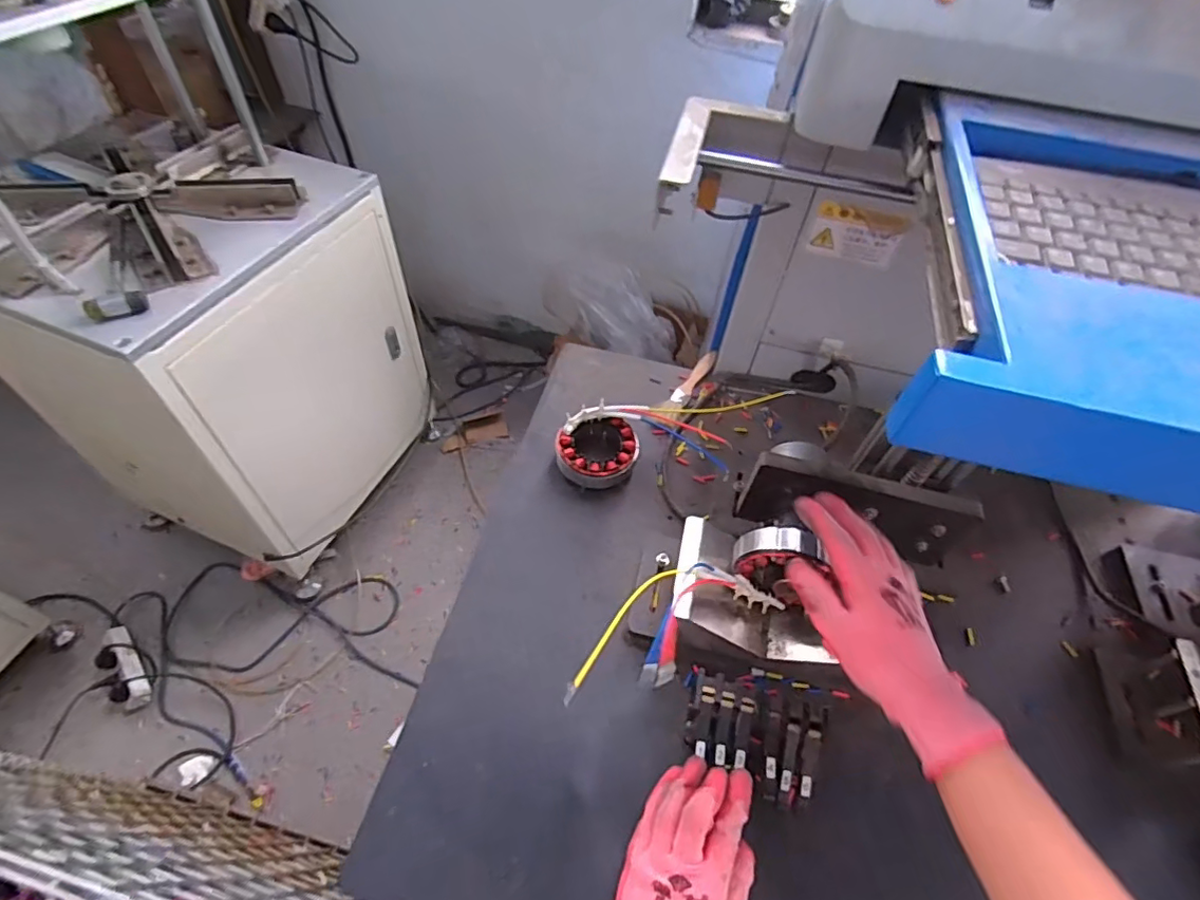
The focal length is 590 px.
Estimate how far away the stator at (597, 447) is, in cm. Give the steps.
Edge pixels: (554, 447), (640, 447)
Real span: about 9.4 cm
Span in the image = 640 - 554 = 86 px
Depth = focal length * real span / span in the image = 590 * 9.4 / 86 = 64.5 cm
